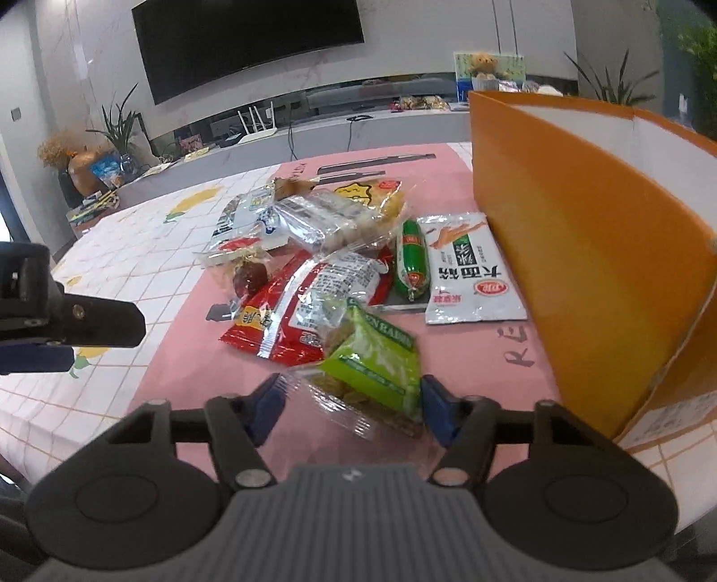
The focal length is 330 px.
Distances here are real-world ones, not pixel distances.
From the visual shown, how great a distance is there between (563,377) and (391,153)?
1.405 ft

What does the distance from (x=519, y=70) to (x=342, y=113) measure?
96.1cm

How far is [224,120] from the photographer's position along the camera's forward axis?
1555 millimetres

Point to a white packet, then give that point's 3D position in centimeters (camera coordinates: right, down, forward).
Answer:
(470, 273), at (7.6, -1.9, 21.0)

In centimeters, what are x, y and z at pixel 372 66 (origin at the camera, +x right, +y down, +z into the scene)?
(9.2, -115.4, 135.4)

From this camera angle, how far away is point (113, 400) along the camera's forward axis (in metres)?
0.186

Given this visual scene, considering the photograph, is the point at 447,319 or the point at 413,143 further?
the point at 413,143

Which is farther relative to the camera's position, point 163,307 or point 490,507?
point 163,307

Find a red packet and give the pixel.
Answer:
(278, 314)

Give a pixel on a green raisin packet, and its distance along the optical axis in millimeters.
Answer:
[372, 357], 122 millimeters

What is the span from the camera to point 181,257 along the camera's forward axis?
0.333m

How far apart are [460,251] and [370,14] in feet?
5.340

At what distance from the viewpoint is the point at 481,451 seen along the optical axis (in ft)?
0.213

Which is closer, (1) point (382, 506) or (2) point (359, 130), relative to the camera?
(1) point (382, 506)

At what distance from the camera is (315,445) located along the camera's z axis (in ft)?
0.481

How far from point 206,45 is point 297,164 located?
4.627 ft

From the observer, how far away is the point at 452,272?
0.213 metres

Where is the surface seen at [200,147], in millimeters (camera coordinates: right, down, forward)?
(-891, -897, 1651)

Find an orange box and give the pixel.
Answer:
[582, 251]

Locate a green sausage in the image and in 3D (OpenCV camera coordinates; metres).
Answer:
(409,259), at (0.036, -0.027, 0.215)

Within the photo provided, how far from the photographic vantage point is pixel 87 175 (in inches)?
59.24

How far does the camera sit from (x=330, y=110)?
5.064ft
